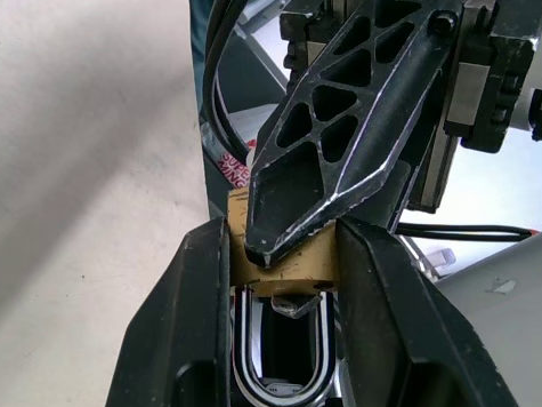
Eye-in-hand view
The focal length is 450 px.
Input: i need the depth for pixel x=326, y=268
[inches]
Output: 3.4
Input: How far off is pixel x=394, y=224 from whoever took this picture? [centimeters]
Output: 12.2
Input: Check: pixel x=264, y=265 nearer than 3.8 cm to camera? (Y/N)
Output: N
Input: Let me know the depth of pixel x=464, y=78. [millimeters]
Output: 113
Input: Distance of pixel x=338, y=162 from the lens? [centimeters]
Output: 8.9
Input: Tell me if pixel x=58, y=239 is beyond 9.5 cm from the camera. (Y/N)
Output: Y
